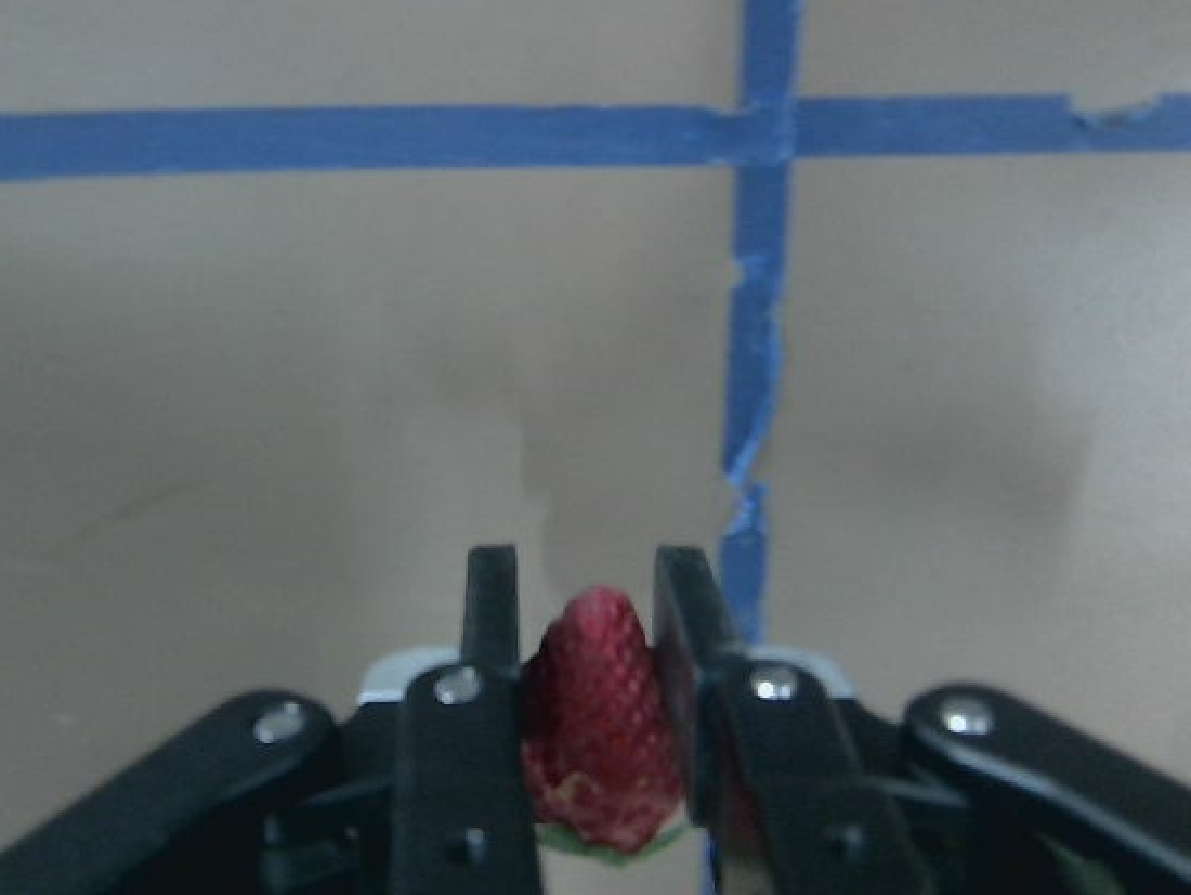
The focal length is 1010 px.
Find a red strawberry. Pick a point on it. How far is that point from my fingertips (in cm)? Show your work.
Where the fingertips would meet: at (588, 617), depth ≈ 15.9 cm
Red strawberry: at (596, 733), depth ≈ 13.3 cm
Forward = object depth - fingertip depth = 13.3 - 15.9 = -2.6 cm
Right of the fingertips ≈ -0.1 cm
Down from the fingertips ≈ 0.9 cm
Straight-line distance = sqrt(forward^2 + right^2 + down^2) = sqrt((-2.6)^2 + (-0.1)^2 + 0.9^2) = 2.8 cm
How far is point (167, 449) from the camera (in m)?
0.172
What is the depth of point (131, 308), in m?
0.165
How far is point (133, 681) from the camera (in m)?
0.184
